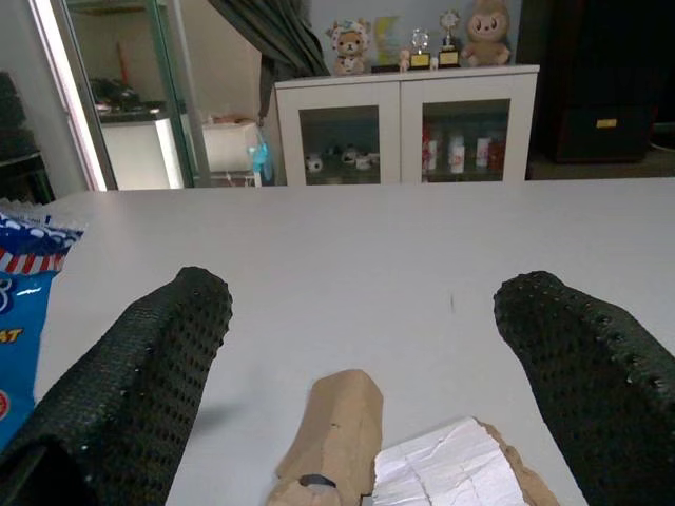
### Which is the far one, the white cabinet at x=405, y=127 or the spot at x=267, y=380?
The white cabinet at x=405, y=127, by depth.

